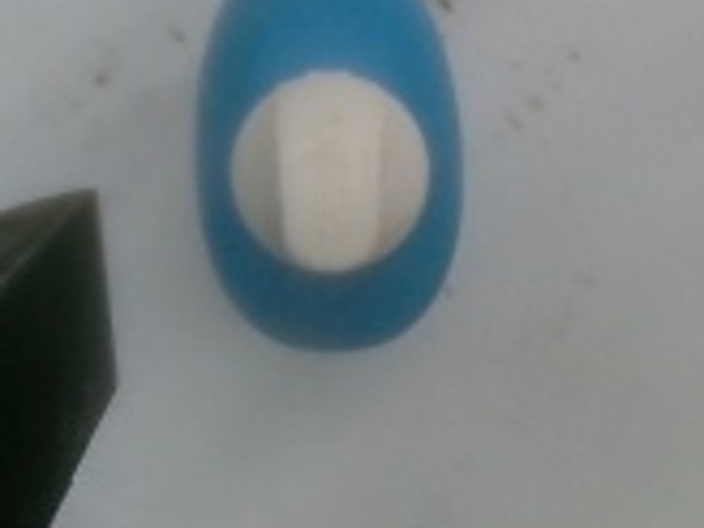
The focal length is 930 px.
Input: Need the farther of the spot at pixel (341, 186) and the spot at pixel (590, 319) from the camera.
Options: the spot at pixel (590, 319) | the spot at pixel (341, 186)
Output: the spot at pixel (590, 319)
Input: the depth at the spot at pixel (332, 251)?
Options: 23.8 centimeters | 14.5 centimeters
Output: 14.5 centimeters
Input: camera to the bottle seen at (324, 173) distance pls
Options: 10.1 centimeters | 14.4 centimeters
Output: 14.4 centimeters
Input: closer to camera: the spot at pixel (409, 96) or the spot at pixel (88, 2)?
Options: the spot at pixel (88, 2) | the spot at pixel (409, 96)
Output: the spot at pixel (409, 96)
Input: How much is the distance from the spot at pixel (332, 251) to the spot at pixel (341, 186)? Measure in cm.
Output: 1.0 centimeters.
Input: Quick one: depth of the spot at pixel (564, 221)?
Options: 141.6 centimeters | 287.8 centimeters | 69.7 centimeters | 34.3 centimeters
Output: 34.3 centimeters
